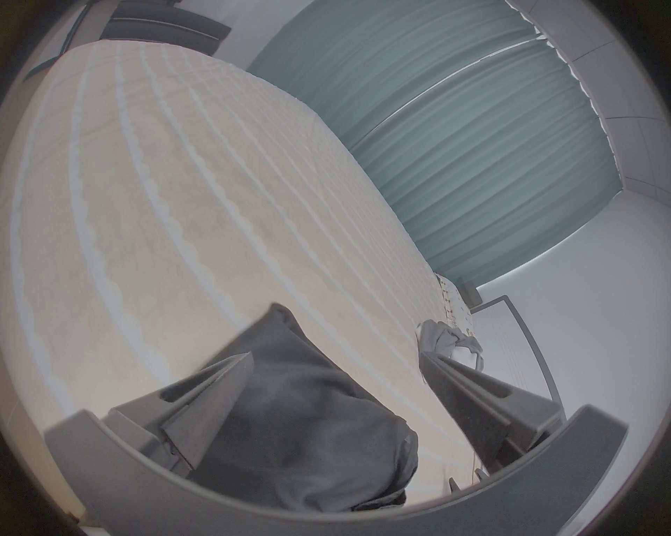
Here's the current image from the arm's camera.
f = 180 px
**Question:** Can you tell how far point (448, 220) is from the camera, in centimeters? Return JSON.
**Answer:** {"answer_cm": 135.8}

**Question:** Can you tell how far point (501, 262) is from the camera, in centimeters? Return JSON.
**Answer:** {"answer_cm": 130.6}

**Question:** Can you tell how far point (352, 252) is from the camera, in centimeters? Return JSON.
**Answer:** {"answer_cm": 38.2}

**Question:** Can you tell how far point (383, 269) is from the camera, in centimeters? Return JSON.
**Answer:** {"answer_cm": 47.5}

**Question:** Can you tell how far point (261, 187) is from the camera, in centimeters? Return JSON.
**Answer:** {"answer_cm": 25.7}

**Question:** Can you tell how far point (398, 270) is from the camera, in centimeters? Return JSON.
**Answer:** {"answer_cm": 58.6}

